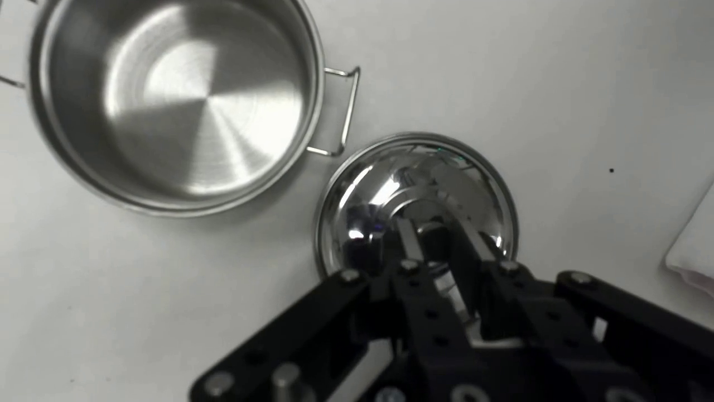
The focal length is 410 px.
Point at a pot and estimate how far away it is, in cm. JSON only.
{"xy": [174, 87], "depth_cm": 17.7}
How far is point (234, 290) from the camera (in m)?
0.183
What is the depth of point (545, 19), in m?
0.194
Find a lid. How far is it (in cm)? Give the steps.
Position in the image: (417, 177)
Edges: (319, 208), (508, 191)
Apparent span = sqrt((508 - 319)**2 + (208 - 191)**2) = 190 px
True span ~ 8.6 cm
Distance = focal length * true span / apparent span = 410 * 8.6 / 190 = 18.6 cm
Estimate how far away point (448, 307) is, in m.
0.102
